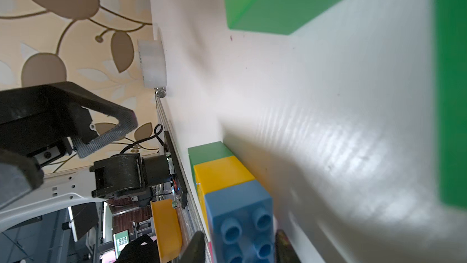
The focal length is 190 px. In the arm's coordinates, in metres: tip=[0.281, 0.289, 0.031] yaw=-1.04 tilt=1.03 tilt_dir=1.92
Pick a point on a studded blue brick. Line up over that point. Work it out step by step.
Studded blue brick: pixel (240, 205)
Where the gripper would land: (276, 225)
Error right in the picture ≈ 0.005 m (measured parallel to the ground, though from here the point appears left of the landing spot)
Error up in the picture ≈ 0.026 m
Picture right, in the arm's axes = (cos(yaw), sin(yaw)) = (cos(-1.04), sin(-1.04)) = (0.506, -0.862)
Picture up, in the arm's axes = (-sin(yaw), cos(yaw)) = (0.862, 0.506)
Move = error right × picture right + error up × picture up = 0.005 × (0.506, -0.862) + 0.026 × (0.862, 0.506) = (0.025, 0.009) m
New position = tip + move = (0.281, 0.289) + (0.025, 0.009) = (0.306, 0.298) m
Length of the move = √(0.025² + 0.009²) = 0.027 m
Lined up to begin with (within 0.02 m)? 0.027 ≥ 0.02, so no
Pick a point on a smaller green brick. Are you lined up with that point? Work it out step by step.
Smaller green brick: pixel (212, 151)
Where the gripper would land: (276, 225)
Error right in the picture ≈ -0.058 m
Error up in the picture ≈ 0.026 m
Picture right, in the arm's axes = (cos(yaw), sin(yaw)) = (cos(-1.04), sin(-1.04)) = (0.506, -0.862)
Picture up, in the arm's axes = (-sin(yaw), cos(yaw)) = (0.862, 0.506)
Move = error right × picture right + error up × picture up = -0.058 × (0.506, -0.862) + 0.026 × (0.862, 0.506) = (-0.007, 0.063) m
New position = tip + move = (0.281, 0.289) + (-0.007, 0.063) = (0.274, 0.352) m
Length of the move = √((-0.007)² + 0.063²) = 0.063 m
Lined up (within 0.02 m)? 0.063 ≥ 0.02, so no
